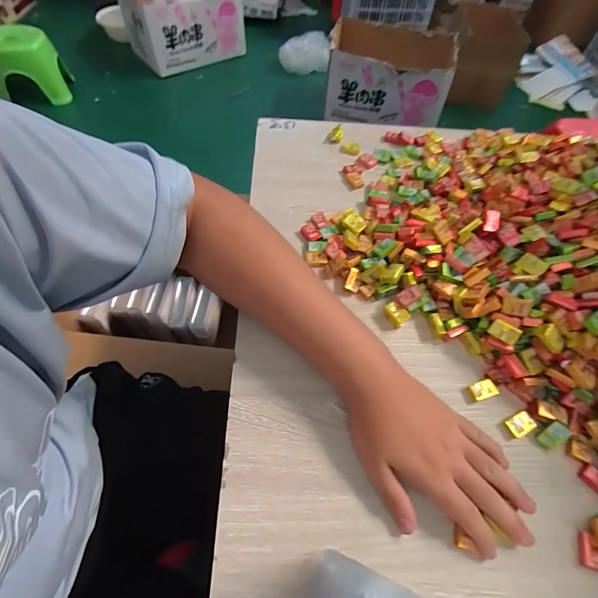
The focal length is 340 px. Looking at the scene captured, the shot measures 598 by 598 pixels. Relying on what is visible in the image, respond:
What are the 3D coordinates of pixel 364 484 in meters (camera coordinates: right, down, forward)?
(0.058, 0.165, 0.305)

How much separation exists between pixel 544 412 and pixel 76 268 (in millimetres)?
433

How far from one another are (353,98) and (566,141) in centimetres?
117.9

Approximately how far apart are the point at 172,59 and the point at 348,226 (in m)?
2.043

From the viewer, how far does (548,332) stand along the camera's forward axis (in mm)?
332

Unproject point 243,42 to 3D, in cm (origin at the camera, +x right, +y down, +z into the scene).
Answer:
(-29.7, -136.1, 182.2)

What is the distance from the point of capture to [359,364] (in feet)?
0.990

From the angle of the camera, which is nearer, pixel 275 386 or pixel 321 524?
pixel 321 524

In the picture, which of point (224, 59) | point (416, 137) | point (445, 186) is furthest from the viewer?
point (224, 59)

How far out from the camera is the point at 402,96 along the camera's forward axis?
148.4cm

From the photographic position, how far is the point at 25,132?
0.654ft

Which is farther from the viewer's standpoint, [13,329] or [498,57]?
[498,57]

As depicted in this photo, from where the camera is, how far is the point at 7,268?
0.204 m

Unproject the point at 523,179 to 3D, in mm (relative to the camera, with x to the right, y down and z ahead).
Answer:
(301, -160, 460)

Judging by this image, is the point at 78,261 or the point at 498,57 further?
the point at 498,57

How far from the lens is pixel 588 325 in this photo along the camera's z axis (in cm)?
32.1

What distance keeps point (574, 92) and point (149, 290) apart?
2.205m

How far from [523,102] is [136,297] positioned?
2.075 meters

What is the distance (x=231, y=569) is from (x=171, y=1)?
2212 millimetres

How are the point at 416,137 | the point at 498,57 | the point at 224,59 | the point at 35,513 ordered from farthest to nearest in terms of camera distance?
the point at 224,59 > the point at 498,57 > the point at 416,137 > the point at 35,513

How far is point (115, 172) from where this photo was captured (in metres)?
0.250

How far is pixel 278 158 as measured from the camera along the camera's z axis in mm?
531

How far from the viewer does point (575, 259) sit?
14.16 inches
